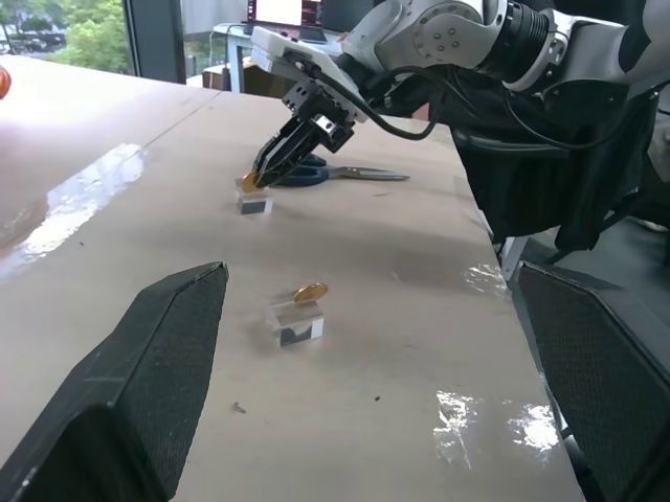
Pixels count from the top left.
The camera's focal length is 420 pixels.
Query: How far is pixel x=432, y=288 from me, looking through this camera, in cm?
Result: approx. 30.0 cm
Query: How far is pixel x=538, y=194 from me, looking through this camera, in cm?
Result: approx. 86.8 cm
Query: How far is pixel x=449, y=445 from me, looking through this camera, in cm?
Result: approx. 20.0 cm
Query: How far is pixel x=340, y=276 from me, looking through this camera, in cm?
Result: approx. 29.8 cm
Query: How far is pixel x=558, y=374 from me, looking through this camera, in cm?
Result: approx. 8.4 cm
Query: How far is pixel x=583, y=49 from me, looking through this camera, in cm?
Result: approx. 29.6 cm
